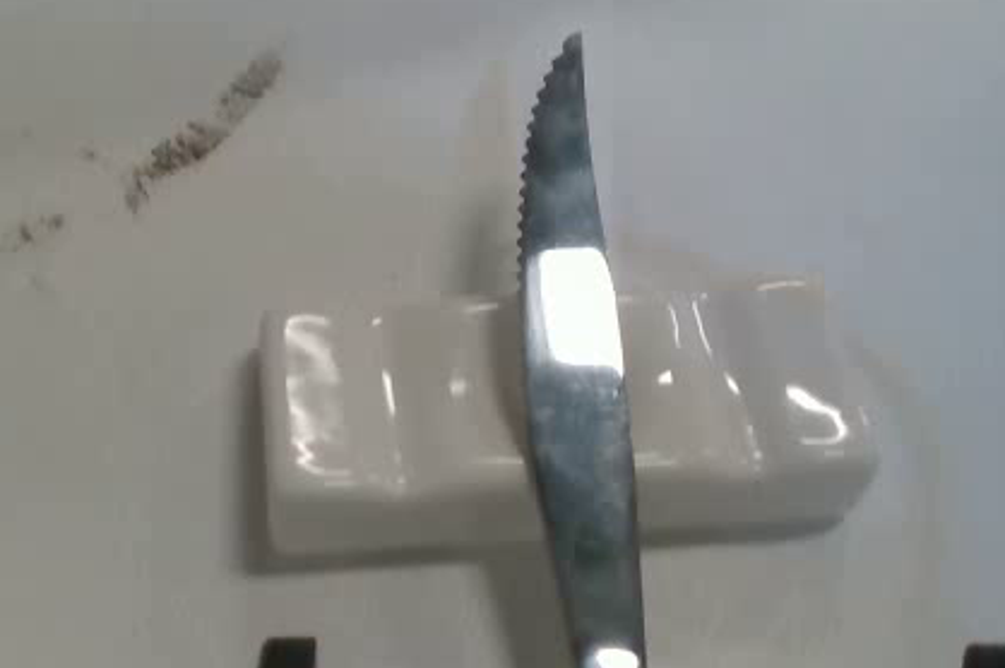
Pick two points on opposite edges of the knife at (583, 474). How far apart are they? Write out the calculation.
Actual span: about 1.7 cm
Endpoints: (533, 479), (634, 471)
Apparent span = sqrt((634 - 533)^2 + (479 - 471)^2) = 101 px
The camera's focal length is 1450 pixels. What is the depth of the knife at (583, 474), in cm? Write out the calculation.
Distance = focal length * actual span / apparent span = 1450 * 1.7 / 101 = 24.4 cm
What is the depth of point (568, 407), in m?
0.244
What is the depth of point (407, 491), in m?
0.242
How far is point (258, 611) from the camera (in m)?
0.249
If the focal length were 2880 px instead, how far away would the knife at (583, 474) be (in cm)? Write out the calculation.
Distance = focal length * actual span / apparent span = 2880 * 1.7 / 101 = 48.5 cm
